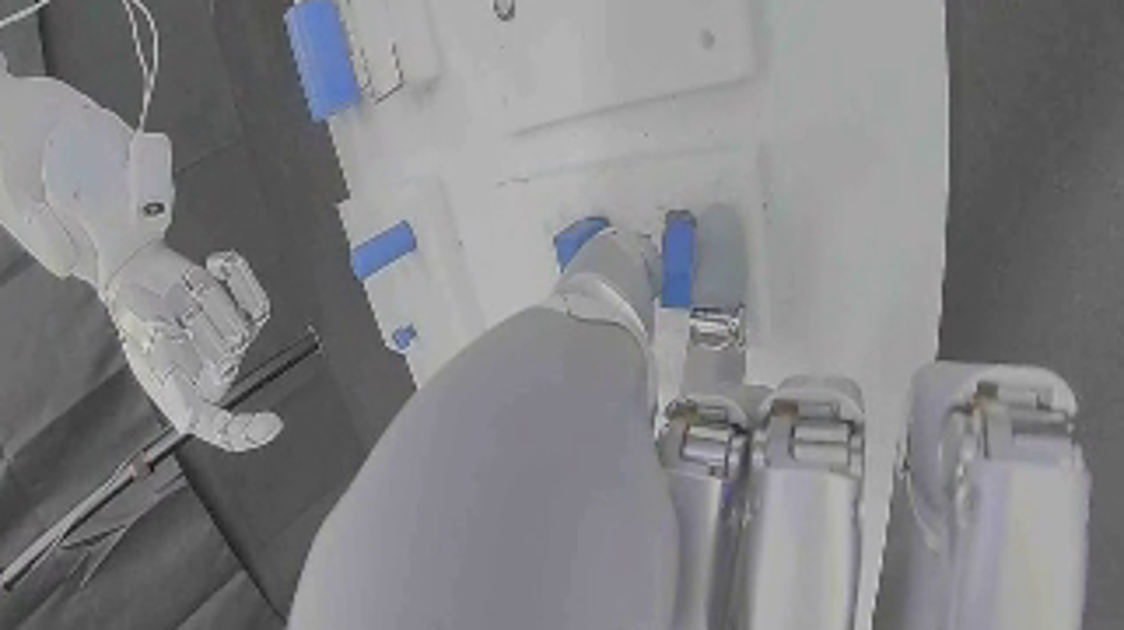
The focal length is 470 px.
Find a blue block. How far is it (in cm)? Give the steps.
Location: (313, 26)
Endpoints: (308, 3), (337, 111)
Size in pixels = √((337 − 308)² + (111 − 3)²) = 112 px
Actual size ≈ 6.0 cm
Distance from the camera = focal length × actual size / size in pixels = 470 × 6.0 / 112 = 25.2 cm
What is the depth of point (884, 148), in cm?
10.8
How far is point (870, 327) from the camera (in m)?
0.129
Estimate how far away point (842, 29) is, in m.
0.103
